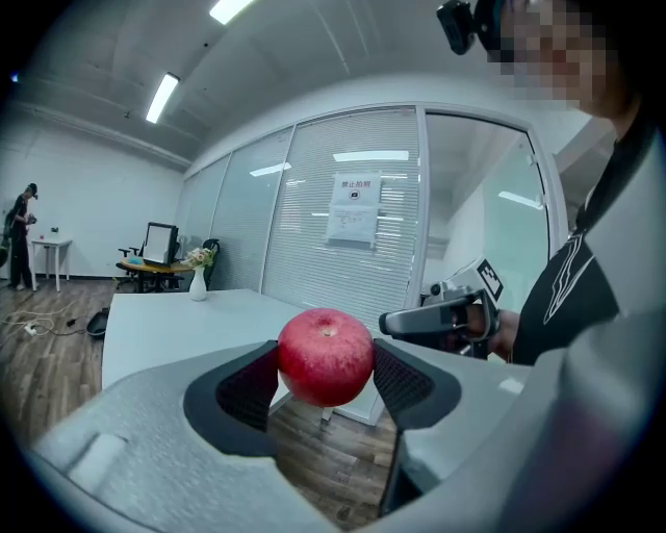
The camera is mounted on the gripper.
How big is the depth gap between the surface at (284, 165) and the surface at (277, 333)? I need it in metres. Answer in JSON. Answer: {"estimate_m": 0.628}
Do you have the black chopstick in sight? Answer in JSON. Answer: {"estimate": false}
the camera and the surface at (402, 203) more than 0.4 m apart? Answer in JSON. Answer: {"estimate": true}
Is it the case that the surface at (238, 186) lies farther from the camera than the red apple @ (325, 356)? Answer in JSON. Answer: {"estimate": true}
